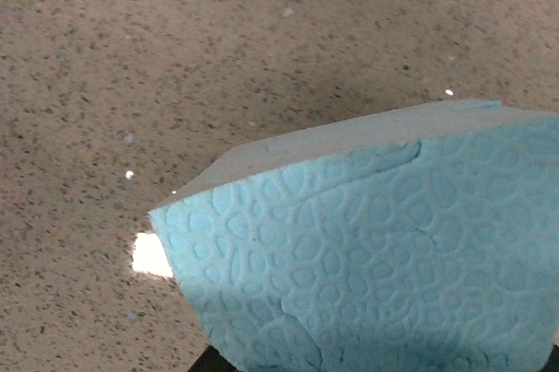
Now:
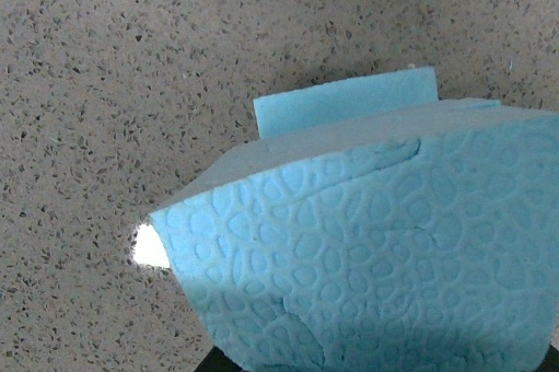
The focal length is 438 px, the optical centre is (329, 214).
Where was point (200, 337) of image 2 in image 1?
hidden
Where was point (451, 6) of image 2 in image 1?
[525, 79]
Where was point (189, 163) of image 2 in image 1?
hidden
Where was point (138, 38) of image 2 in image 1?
[267, 102]
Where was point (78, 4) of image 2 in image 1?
[219, 73]
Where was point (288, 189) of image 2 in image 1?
moved
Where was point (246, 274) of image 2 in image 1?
moved
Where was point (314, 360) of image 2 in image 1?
moved
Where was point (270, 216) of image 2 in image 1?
moved
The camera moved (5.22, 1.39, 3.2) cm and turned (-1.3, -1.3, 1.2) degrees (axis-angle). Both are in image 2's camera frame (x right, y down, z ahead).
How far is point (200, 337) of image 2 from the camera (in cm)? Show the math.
In image 1: hidden, so can't triangulate
Estimated depth ≈ 19.8 cm
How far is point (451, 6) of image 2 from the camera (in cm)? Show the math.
In image 1: (525, 79)
Lens distortion: small
Corrected for the turn = (525, 79) rotated by (1.3, 1.3, -1.2) degrees = (536, 62)
Disparity in x = 536 - 451 = 85 px
Pixels from centre = 536 - 329 = 207 px
Depth = (focal length * move right - pixels from centre * move ahead) / disparity = (438 * 5.22 - 207 * 3.2) / 85 = (2286.36 - 662.4) / 85 = 1623.96 / 85 = 19.1 cm
